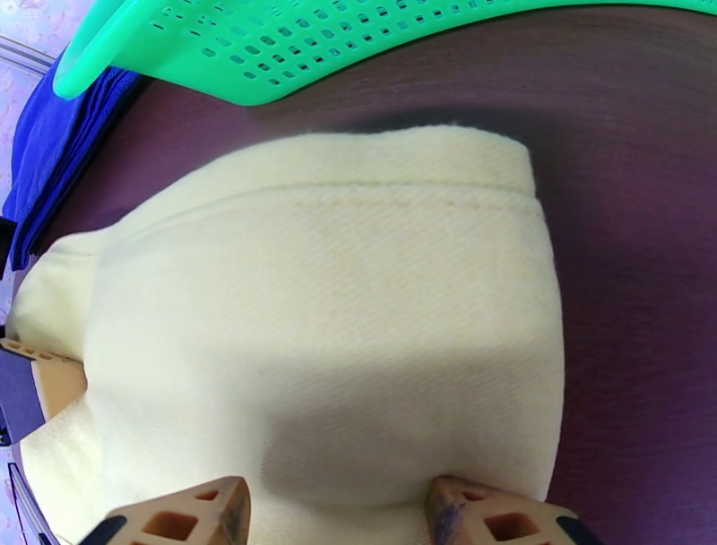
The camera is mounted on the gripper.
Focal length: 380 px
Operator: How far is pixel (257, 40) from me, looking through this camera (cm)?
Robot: 10.4
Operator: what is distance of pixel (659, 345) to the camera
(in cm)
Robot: 8.1
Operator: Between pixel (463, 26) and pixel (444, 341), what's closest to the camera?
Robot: pixel (444, 341)
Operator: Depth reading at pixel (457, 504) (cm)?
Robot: 7.3
